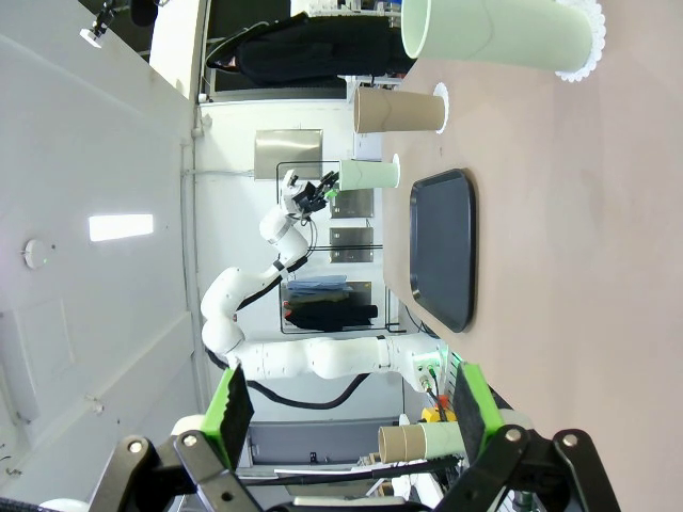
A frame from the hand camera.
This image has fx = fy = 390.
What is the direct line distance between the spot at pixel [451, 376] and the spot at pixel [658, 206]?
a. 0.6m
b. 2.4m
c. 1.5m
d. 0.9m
d
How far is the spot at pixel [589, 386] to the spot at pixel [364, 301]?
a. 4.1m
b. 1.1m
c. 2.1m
a
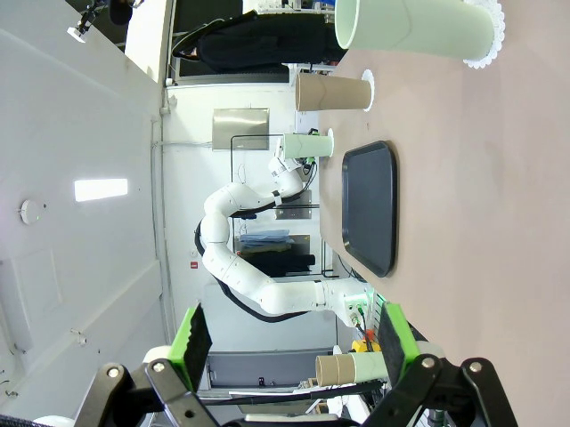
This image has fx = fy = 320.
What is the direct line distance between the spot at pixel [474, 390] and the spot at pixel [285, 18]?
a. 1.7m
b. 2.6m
b
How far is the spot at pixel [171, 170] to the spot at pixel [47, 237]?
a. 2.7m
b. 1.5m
a
